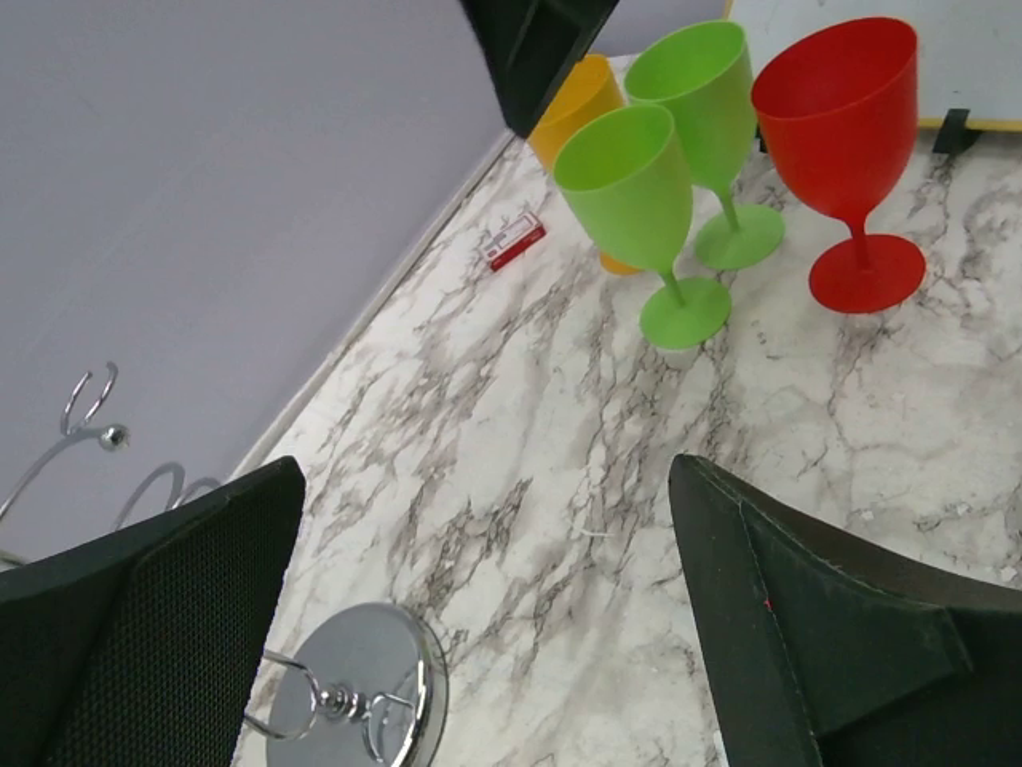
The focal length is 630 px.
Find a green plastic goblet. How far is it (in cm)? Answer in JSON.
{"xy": [644, 198], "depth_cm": 38.2}
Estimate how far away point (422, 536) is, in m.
0.509
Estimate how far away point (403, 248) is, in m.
0.787
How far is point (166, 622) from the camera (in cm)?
8.9
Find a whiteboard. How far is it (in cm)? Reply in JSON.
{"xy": [970, 51], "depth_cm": 44.7}
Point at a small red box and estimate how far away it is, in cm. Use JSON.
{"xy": [513, 240], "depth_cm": 66.2}
